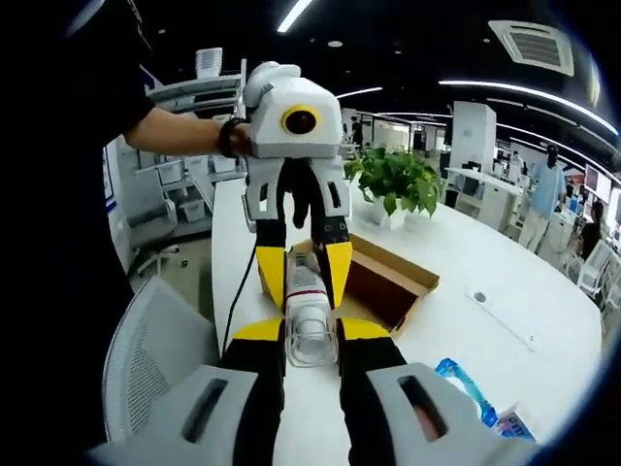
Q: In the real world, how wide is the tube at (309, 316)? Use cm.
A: 2.9 cm
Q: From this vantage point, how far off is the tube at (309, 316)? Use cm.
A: 10.9 cm
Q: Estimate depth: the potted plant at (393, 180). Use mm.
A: 623 mm
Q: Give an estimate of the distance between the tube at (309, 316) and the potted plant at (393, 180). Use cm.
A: 61.9 cm
